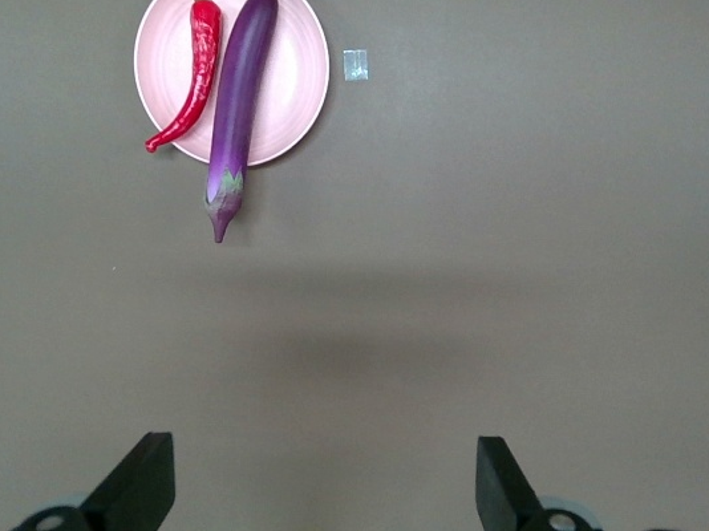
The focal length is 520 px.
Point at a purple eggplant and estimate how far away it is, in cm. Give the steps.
Pixel: (247, 47)
Endpoints: (215, 109), (252, 116)
Size in the image = √((252 − 215)² + (116 − 109)²) = 38 px
Physical size ≈ 3.5 cm
Distance = focal length × physical size / size in the image = 520 × 3.5 / 38 = 47.9 cm
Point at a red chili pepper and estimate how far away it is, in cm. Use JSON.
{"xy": [203, 12], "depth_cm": 50.3}
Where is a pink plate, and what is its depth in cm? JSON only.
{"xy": [295, 82], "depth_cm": 52.8}
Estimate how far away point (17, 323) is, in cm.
59.0
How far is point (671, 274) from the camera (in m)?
0.553
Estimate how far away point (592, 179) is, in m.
0.539
